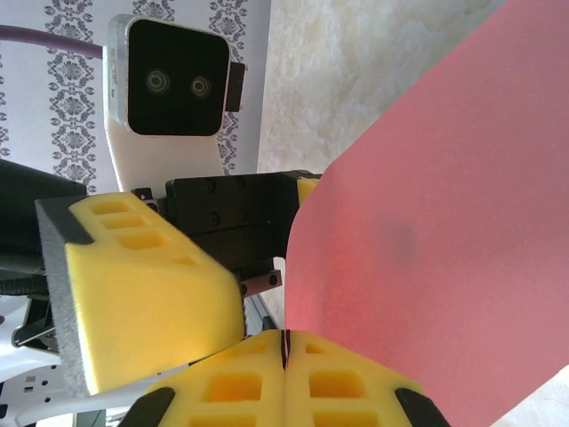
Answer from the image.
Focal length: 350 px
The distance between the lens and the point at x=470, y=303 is 12.9 cm.
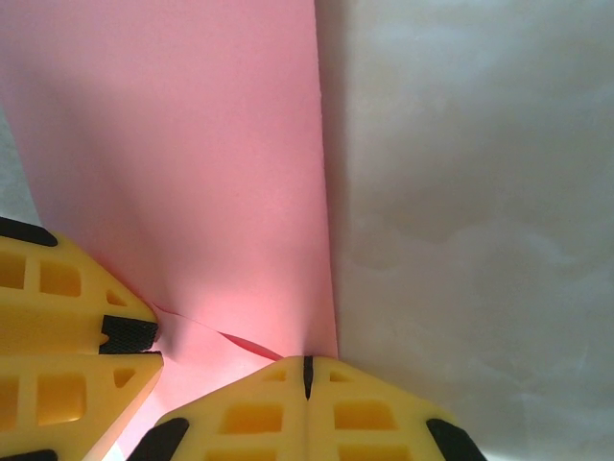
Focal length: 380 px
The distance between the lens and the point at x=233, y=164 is 8.1 cm.
